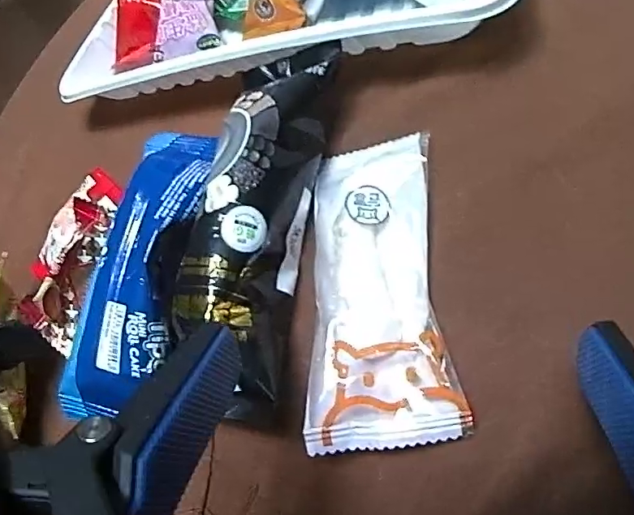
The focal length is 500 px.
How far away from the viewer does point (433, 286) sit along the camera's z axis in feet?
0.504

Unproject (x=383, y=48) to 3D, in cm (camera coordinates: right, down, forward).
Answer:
(2.7, -8.9, 19.8)

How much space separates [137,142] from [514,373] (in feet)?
0.718

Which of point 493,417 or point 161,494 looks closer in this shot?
point 161,494

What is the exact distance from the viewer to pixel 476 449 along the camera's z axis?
128 mm

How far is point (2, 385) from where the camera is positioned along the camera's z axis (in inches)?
7.52

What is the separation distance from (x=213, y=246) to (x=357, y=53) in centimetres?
10.9

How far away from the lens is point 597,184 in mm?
142

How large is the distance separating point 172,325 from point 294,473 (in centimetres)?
6.2

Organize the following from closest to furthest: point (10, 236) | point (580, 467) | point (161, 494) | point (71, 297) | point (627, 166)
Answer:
point (161, 494)
point (580, 467)
point (627, 166)
point (71, 297)
point (10, 236)

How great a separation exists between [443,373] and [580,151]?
0.288 feet

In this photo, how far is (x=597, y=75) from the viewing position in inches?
6.13

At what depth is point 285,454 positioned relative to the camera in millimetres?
152

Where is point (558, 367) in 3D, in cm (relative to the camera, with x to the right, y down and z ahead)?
(6.6, 3.3, 12.7)

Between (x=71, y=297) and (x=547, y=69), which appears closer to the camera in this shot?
(x=547, y=69)

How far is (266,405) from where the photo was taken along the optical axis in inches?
5.64

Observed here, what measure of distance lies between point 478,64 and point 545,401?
0.131m

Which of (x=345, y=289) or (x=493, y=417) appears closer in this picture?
(x=493, y=417)

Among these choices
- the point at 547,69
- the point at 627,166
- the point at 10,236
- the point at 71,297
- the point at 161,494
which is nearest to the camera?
the point at 161,494

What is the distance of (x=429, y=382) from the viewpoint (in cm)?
13.3

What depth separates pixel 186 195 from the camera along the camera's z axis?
7.23 inches

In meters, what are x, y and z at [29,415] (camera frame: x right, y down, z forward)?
(-0.147, 0.082, 0.212)

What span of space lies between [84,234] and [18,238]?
0.367 feet
